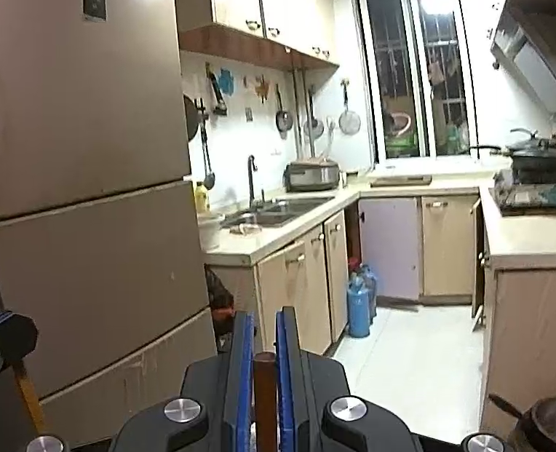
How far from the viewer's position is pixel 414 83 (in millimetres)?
3050

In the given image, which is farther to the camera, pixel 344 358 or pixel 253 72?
pixel 253 72

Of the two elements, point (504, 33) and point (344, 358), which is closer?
point (504, 33)

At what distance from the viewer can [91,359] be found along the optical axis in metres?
0.828

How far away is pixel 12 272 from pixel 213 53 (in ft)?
5.985

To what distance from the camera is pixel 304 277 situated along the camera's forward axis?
193.3 cm

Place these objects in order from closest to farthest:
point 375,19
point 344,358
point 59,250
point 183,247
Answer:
1. point 59,250
2. point 183,247
3. point 344,358
4. point 375,19

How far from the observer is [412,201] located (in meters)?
2.672

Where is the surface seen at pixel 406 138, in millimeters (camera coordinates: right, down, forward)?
(951, -636, 3182)

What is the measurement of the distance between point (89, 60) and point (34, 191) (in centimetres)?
29.3

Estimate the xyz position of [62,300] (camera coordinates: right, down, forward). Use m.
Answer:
(-0.408, 0.146, 0.776)

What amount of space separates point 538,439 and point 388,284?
188.6 cm

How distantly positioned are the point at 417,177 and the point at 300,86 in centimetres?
108.1

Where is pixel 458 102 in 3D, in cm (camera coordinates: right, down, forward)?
(131.0, -87.5, 296.8)

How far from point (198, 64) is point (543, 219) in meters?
1.784

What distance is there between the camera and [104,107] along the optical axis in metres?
0.852

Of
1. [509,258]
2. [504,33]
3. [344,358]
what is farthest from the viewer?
[344,358]

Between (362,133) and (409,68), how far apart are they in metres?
0.608

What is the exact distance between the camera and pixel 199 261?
1140 mm

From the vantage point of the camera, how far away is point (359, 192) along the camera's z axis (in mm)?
2780

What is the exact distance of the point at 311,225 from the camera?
2074 millimetres

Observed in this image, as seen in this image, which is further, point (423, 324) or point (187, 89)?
point (423, 324)

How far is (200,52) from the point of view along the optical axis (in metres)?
2.145
